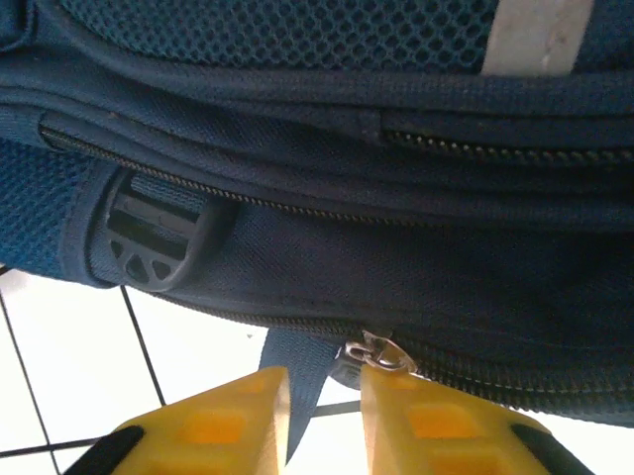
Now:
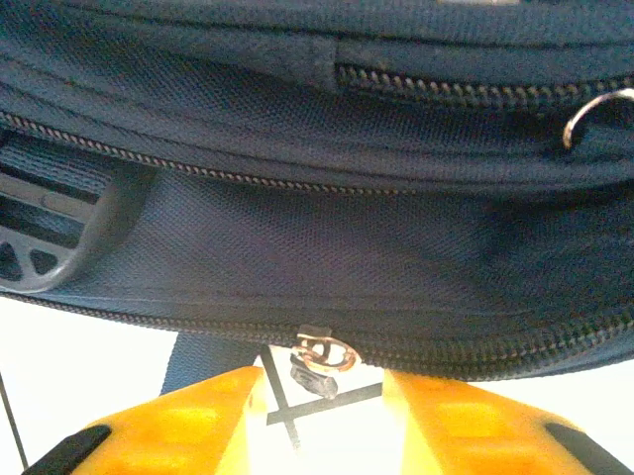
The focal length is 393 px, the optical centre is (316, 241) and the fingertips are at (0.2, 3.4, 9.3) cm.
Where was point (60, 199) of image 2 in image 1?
[172, 218]
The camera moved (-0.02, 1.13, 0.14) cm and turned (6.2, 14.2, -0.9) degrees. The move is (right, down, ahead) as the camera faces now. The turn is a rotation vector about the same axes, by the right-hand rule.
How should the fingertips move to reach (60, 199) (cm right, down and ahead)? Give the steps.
Match in image 1: (172, 218)
Lens distortion: small
With the camera's turn undone = (172, 218) rotated by (-6.2, -14.2, 0.9) degrees = (48, 257)
Disparity in y = 257 - 199 = 58 px
Pixels from centre = 257 - 241 = 16 px
Depth = (focal length * move down - pixels from centre * move ahead) / disparity = (393 * 1.13 - 16 * 0.14) / 58 = (444.09 - 2.24) / 58 = 441.85 / 58 = 7.6 cm
Right of the camera = (x - centre x) * depth / focal length = (60 - 316) * 7.6 / 393 = -5.0 cm
Down from the camera = (y - centre y) * depth / focal length = (199 - 241) * 7.6 / 393 = -0.8 cm
Offset = (right, down, depth) - fingertips = (-5.0, -0.8, 7.6) - (0.2, 3.4, 9.3) = (-5.2, -4.2, -1.7) cm
Would the fingertips close on that exact spot? no
